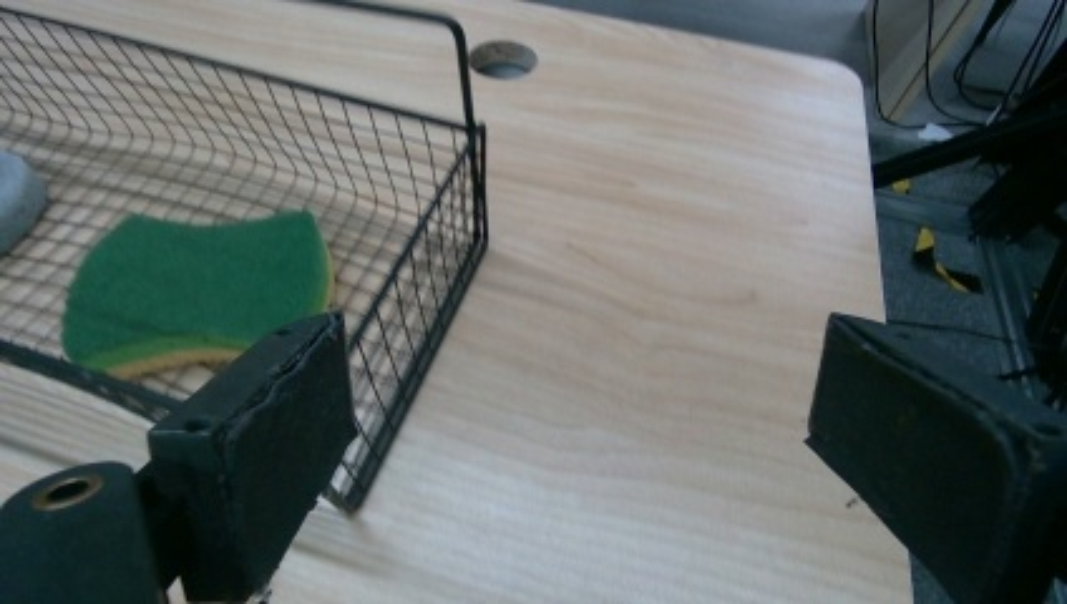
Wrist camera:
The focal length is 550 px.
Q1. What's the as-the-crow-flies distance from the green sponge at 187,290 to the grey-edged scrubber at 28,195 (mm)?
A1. around 131 millimeters

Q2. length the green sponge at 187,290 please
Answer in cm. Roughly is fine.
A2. around 10 centimeters

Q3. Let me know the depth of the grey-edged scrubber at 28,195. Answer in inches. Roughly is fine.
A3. around 11 inches

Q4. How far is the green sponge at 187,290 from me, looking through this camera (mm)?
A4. around 227 millimeters

